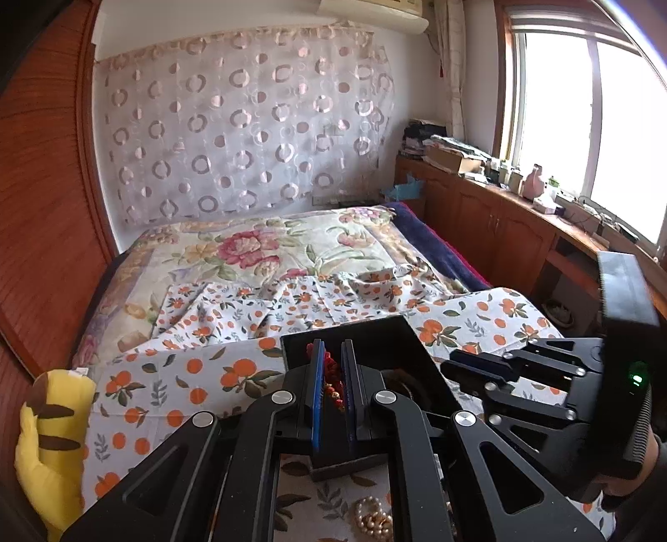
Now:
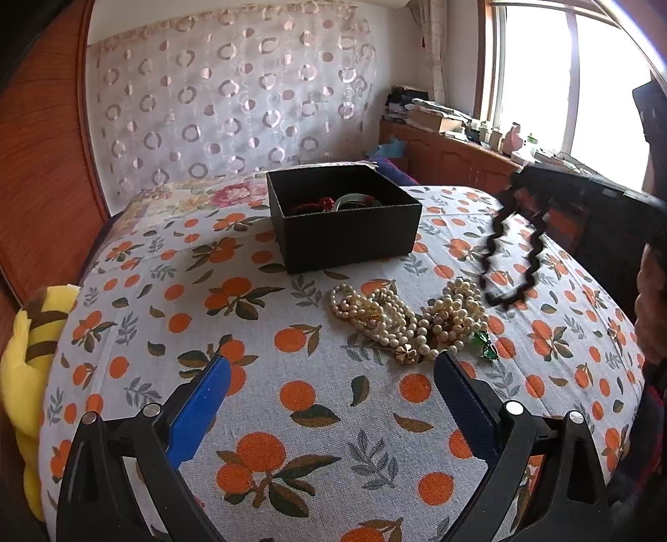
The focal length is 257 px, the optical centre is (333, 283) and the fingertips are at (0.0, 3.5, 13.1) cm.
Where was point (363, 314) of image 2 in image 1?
[387, 534]
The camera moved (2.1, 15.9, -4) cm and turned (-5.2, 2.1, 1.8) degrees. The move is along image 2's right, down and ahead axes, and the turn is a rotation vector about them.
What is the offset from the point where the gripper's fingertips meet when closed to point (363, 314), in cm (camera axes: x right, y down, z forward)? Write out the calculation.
Match in image 1: (387, 534)
Lens distortion: too large to triangulate
Depth ≈ 18.2 cm
Right of the camera = (x - centre x) × depth / focal length = (363 - 333) × 18.2 / 257 = 2.1 cm
Down from the camera = (y - centre y) × depth / focal length = (314 - 283) × 18.2 / 257 = 2.2 cm
From the fingertips = (right, down, depth) - fingertips = (2.1, 2.2, 18.2) - (0.0, 3.5, 13.1) = (2.1, -1.3, 5.1) cm
Between the fingers? no
